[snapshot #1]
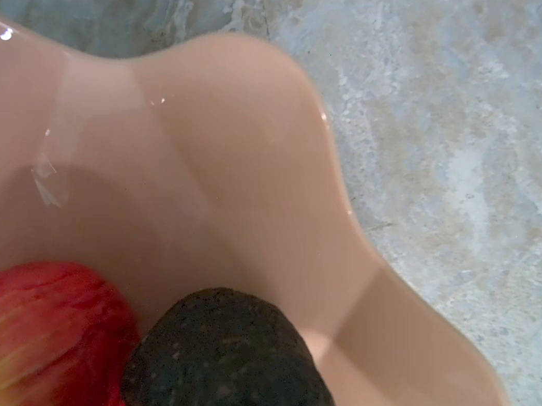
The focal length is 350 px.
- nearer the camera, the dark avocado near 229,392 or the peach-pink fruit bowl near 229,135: the dark avocado
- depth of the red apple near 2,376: 3.0 in
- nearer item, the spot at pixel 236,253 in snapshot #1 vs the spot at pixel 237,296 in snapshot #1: the spot at pixel 237,296 in snapshot #1
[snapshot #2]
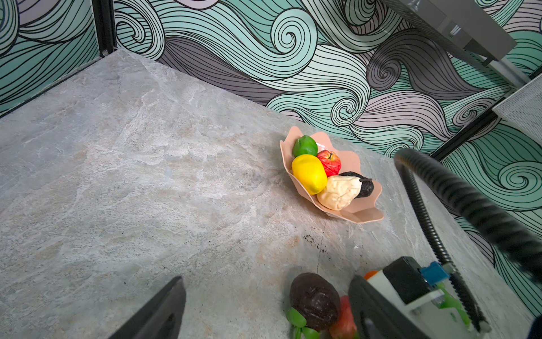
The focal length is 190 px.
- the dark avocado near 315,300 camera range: 8.5 in
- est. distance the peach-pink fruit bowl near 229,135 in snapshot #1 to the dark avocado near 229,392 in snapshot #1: 2.5 in
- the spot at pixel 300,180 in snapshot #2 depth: 13.9 in
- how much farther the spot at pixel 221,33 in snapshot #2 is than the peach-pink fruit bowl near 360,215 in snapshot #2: 5.3 in
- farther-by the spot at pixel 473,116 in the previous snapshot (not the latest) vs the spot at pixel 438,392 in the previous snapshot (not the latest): 2.6 in
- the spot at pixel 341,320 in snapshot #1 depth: 4.5 in
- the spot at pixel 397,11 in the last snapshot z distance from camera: 17.6 in
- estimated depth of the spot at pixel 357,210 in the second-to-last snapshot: 6.1 in
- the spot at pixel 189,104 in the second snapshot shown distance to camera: 17.7 in
